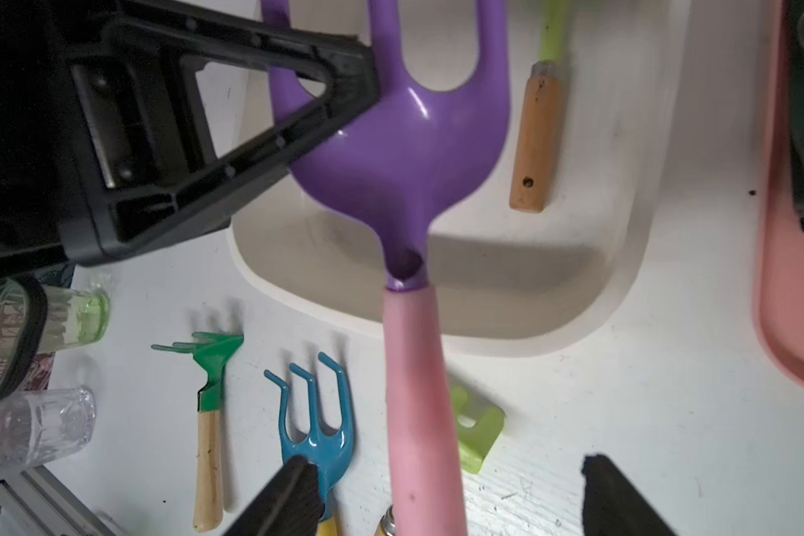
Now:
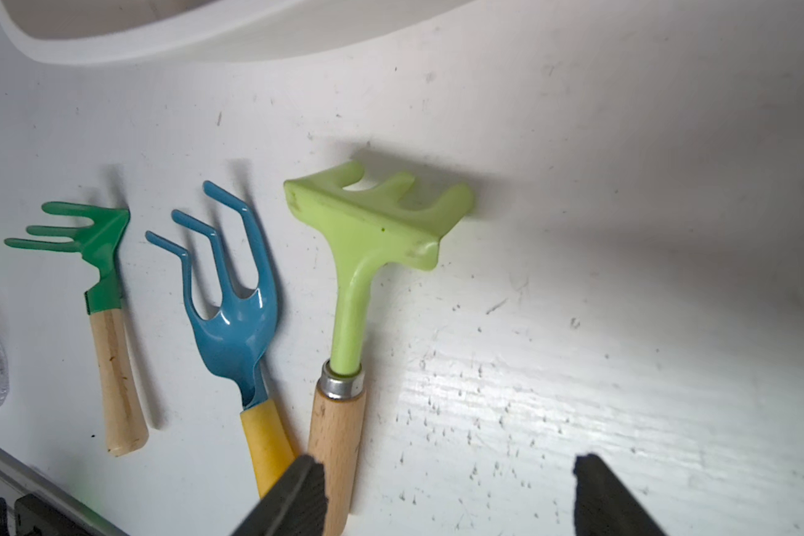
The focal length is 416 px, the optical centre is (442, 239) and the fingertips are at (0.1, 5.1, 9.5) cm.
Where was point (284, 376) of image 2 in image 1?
[346, 500]
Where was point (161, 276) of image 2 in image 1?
[257, 393]
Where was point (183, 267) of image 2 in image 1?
[282, 396]
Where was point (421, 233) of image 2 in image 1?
[469, 449]
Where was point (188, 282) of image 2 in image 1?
[283, 408]
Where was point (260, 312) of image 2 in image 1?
[340, 449]
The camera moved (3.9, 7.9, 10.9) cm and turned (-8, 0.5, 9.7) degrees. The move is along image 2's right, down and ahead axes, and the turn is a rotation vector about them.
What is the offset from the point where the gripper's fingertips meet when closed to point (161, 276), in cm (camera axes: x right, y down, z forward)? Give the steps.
In image 1: (257, 393)
Lens distortion: small
With the camera's turn undone = (257, 393) rotated by (8, -0.5, -9.7) degrees = (284, 358)
Disparity in x = 284 - 161 = 123 px
Pixels from centre = 284 - 442 = -158 px
Depth = (focal length * move right - pixels from centre * move ahead) / disparity = (416 * 3.9 - (-158) * 10.9) / 123 = (1622.4 - (-1722.2)) / 123 = 3344.6 / 123 = 27.2 cm
Right of the camera ≈ -18.5 cm
Down from the camera ≈ 2.3 cm
From the fingertips = (right, down, depth) - fingertips = (-18.5, 2.3, 27.2) - (0.1, 5.1, 9.5) = (-18.6, -2.8, 17.7) cm
Between the fingers? no
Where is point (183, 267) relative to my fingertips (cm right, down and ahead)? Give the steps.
In image 1: (282, 396)
Lens distortion: small
With the camera's turn undone = (282, 396) rotated by (8, -0.5, -9.7) degrees = (308, 357)
Disparity in x = 308 - 183 = 125 px
Pixels from centre = 308 - 442 = -134 px
Depth = (focal length * move right - pixels from centre * move ahead) / disparity = (416 * 3.9 - (-134) * 10.9) / 125 = (1622.4 - (-1460.6)) / 125 = 3083 / 125 = 24.7 cm
Right of the camera = (x - centre x) * depth / focal length = (183 - 442) * 24.7 / 416 = -15.4 cm
Down from the camera = (y - centre y) * depth / focal length = (267 - 239) * 24.7 / 416 = 1.7 cm
From the fingertips = (right, down, depth) - fingertips = (-15.4, 1.7, 24.7) - (0.1, 5.1, 9.5) = (-15.5, -3.4, 15.2) cm
Between the fingers? no
